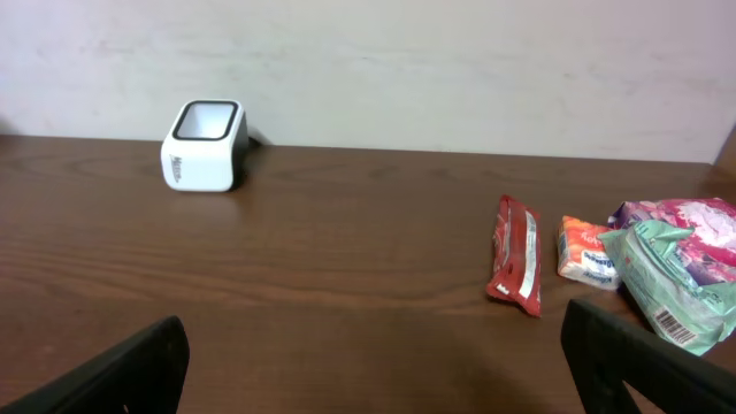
the green packet located at (x=660, y=282) distance to camera	289 mm
estimated depth of point (x=265, y=171)	539 mm
depth reading for point (x=683, y=28)	513 mm
far object point (x=524, y=37) vs point (x=58, y=338)	point (x=524, y=37)
point (x=166, y=102) vs point (x=660, y=231) closest	point (x=660, y=231)
true distance point (x=660, y=231) to the green packet located at (x=660, y=282)	50 mm
point (x=580, y=334) depth (from camera)	83 mm
dist point (x=166, y=102) to point (x=580, y=334)	649 mm
